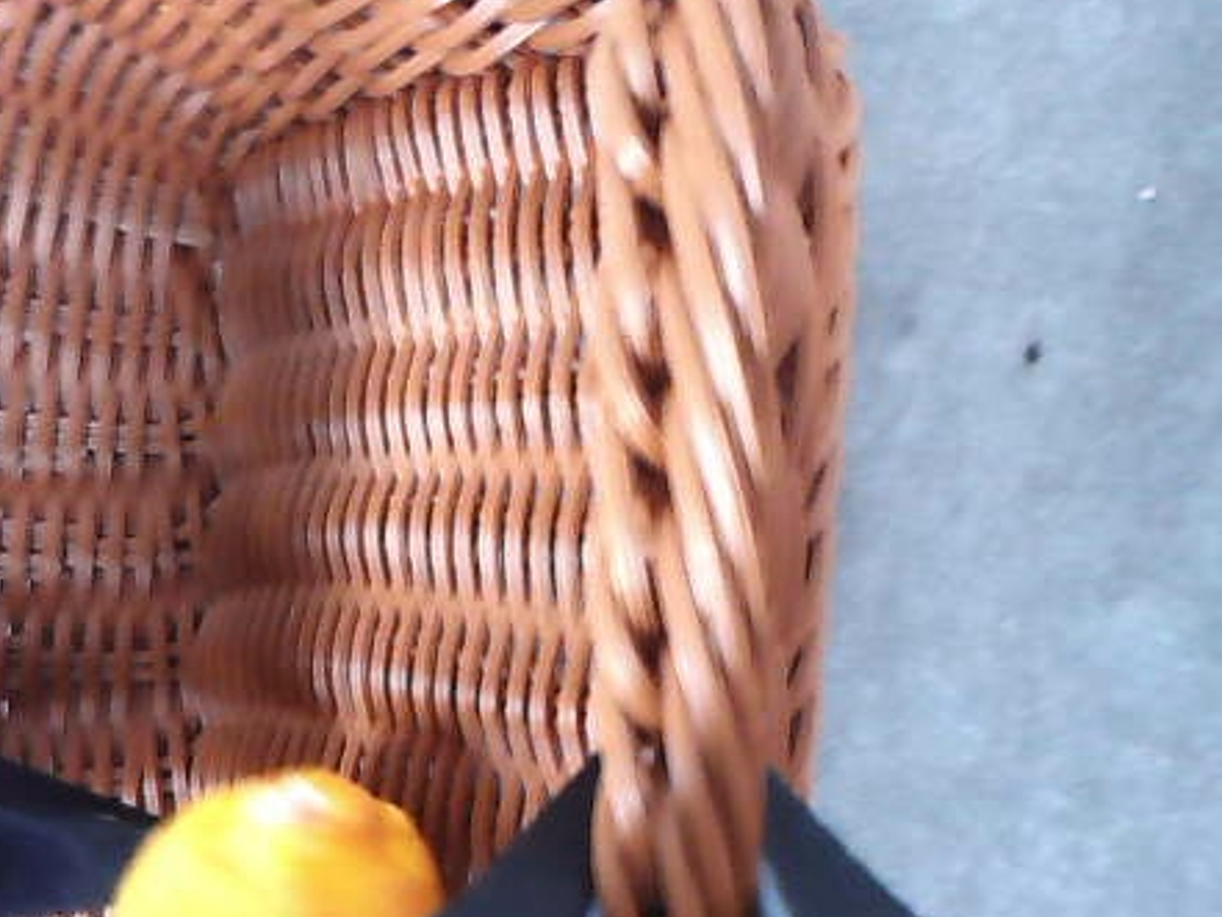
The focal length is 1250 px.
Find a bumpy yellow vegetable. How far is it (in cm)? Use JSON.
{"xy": [275, 887], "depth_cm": 17.5}
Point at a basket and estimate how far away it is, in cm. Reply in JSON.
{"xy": [339, 256], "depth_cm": 24.1}
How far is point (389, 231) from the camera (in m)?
0.232
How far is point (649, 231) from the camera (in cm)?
10.4
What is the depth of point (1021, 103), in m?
0.229
